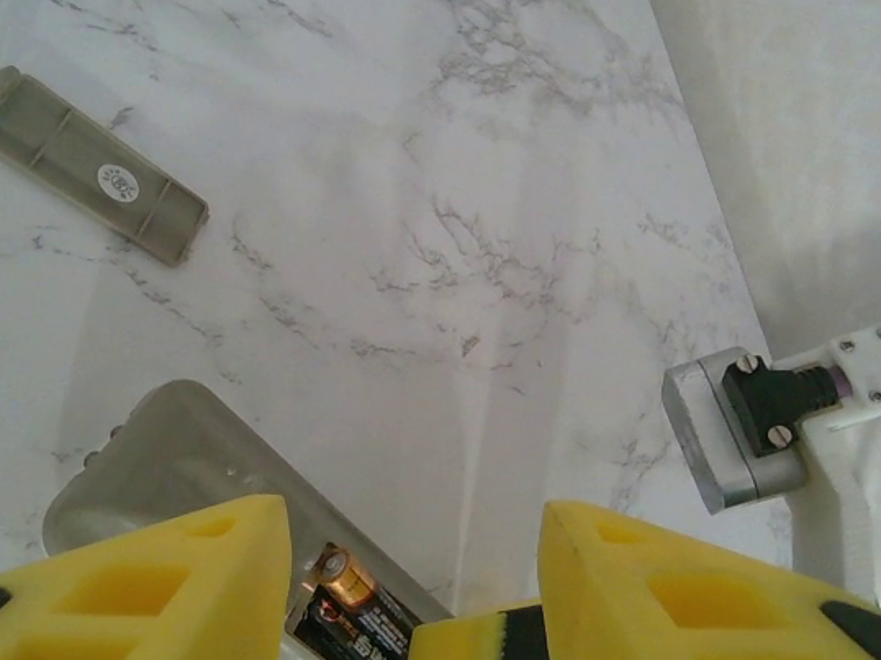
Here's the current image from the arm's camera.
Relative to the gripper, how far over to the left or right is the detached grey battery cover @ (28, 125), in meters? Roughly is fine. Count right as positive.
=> -0.10
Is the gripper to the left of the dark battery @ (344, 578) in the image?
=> No
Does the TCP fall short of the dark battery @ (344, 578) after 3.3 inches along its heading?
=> No
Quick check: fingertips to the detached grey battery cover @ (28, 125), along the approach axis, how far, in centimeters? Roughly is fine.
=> 9
